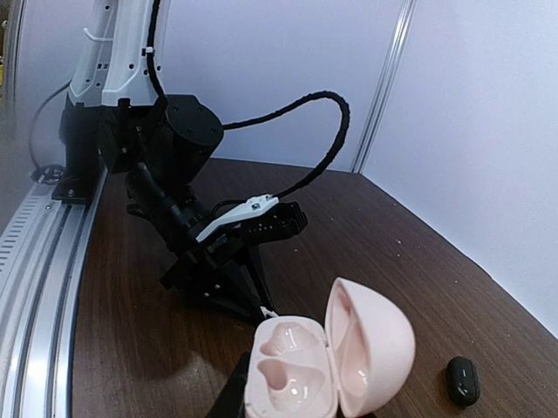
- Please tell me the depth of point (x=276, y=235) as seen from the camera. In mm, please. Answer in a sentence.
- It's 234mm away.
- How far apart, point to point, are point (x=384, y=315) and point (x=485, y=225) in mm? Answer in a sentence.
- It's about 657mm.
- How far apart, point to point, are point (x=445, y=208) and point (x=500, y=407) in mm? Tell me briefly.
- Approximately 521mm.
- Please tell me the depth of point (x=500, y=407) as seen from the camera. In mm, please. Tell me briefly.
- Roughly 223mm from the viewpoint.
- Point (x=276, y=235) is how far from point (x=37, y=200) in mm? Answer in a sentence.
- It comes to 383mm.
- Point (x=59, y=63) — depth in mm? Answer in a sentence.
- The camera is 474mm from point (x=59, y=63).
